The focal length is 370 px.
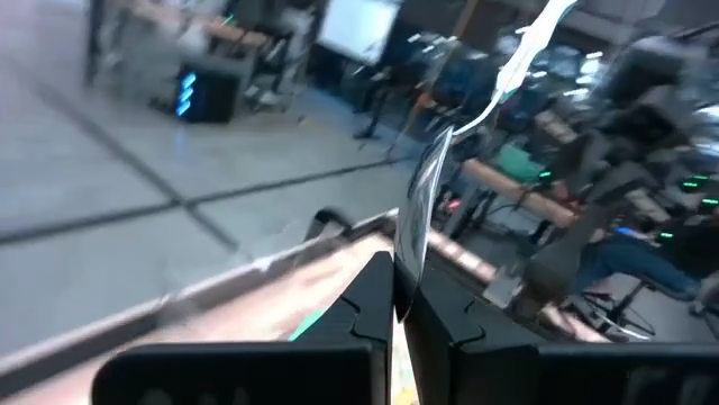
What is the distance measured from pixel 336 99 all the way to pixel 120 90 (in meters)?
2.808

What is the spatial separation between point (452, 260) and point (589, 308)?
2.222m

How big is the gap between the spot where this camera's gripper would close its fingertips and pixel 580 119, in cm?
37.7

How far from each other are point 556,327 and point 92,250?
5.997 ft

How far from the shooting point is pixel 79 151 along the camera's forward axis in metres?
2.252

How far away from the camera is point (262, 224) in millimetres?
2263

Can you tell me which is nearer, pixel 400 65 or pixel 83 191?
pixel 83 191

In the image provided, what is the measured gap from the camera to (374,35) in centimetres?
487.2

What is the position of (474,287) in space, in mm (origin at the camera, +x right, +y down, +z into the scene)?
(239, 174, 779)

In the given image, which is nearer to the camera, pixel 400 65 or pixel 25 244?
pixel 25 244

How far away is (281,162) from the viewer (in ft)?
10.590

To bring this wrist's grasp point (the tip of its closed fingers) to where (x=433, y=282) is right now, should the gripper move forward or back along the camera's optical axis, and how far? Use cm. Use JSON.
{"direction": "back", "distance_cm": 2.6}

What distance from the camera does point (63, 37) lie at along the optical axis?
12.929 feet

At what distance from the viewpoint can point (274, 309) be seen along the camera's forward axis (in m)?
0.530

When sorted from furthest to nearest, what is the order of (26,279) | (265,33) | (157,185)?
1. (265,33)
2. (157,185)
3. (26,279)

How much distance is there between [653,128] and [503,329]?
0.421 meters

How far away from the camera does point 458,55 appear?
14.347 ft

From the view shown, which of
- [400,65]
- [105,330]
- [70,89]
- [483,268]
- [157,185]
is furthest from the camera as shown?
[400,65]

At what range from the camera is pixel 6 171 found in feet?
6.088

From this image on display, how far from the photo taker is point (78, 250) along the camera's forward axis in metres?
1.582

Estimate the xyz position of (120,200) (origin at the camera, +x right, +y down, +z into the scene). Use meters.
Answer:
(-1.336, -0.029, 1.987)

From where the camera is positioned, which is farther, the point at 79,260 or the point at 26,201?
the point at 26,201

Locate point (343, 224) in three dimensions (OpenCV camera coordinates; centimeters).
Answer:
(-4.3, 3.9, 77.4)

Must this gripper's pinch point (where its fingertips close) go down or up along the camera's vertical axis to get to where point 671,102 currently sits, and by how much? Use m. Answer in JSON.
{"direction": "up", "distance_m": 0.122}

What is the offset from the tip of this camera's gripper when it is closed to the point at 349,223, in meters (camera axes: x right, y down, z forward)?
(-0.038, 0.017, 0.666)

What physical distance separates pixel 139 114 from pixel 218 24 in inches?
41.33

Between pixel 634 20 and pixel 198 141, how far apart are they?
446.2 centimetres
